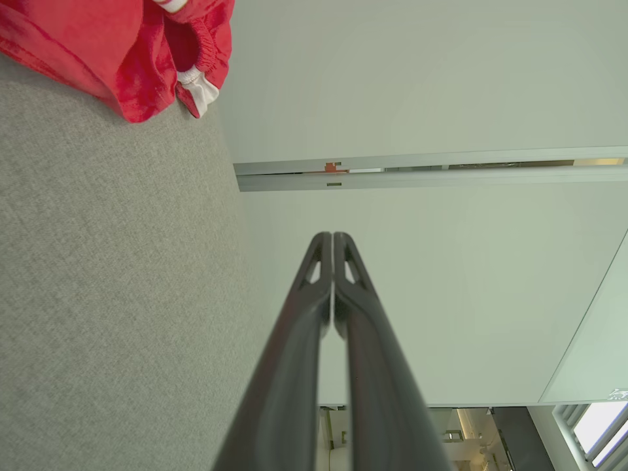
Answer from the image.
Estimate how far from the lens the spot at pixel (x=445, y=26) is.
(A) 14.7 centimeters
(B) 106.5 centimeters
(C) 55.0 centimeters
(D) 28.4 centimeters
(C) 55.0 centimeters
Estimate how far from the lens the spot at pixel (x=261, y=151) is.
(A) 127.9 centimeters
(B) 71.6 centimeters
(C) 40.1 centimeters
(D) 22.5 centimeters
(B) 71.6 centimeters
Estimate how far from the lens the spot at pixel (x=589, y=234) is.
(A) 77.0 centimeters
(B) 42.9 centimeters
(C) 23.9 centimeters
(A) 77.0 centimeters
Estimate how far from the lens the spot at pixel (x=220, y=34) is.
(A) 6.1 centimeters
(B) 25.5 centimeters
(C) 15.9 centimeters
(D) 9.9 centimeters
(B) 25.5 centimeters
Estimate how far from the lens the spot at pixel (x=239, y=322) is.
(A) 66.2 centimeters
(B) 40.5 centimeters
(B) 40.5 centimeters
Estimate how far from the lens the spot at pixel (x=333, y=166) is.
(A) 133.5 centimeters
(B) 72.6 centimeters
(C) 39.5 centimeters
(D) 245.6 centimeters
(B) 72.6 centimeters
